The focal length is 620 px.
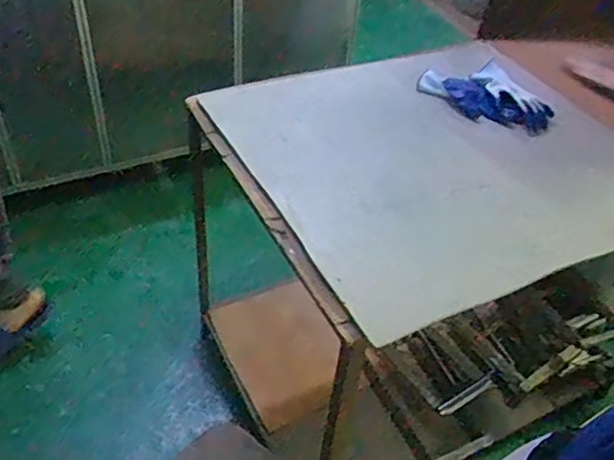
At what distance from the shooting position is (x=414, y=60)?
158.4cm

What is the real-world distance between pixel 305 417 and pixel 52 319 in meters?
0.772

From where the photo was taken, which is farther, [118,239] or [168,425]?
[118,239]

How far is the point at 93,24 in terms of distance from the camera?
206.6 centimetres

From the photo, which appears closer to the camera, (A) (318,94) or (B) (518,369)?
(A) (318,94)

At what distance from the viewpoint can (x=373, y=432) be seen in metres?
1.525

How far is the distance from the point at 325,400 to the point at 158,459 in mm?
467

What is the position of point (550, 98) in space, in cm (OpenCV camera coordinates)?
(54.8, -29.7, 139.5)

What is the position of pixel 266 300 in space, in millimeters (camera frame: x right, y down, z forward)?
(-117, 205, 1809)

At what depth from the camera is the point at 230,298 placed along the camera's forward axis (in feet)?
5.986

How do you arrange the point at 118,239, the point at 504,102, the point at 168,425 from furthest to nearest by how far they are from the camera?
the point at 118,239, the point at 168,425, the point at 504,102

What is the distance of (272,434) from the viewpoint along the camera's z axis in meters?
1.633

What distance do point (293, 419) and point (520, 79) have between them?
1013 mm

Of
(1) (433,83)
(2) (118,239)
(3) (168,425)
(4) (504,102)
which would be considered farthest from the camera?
(2) (118,239)

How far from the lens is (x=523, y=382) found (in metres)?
1.686

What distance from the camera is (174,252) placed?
6.199 ft

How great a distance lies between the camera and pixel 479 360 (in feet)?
5.604

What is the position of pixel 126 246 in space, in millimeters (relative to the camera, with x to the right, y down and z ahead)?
(-546, 49, 1874)

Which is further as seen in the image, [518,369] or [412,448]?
[518,369]

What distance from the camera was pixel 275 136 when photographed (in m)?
1.392

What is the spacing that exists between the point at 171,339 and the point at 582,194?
1.146 metres

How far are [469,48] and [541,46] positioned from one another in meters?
0.179

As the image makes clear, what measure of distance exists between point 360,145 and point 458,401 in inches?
28.88
